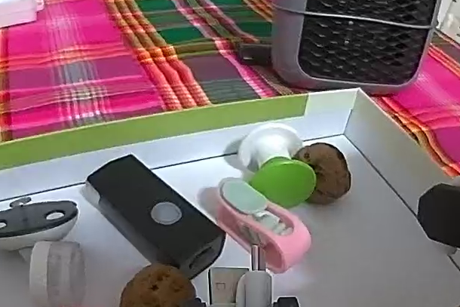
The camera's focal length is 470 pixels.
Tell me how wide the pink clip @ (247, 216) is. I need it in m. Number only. 0.023
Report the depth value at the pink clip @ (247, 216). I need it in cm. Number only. 20.3
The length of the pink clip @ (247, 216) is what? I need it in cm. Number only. 4.8
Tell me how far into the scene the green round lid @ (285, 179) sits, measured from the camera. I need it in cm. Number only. 21.6
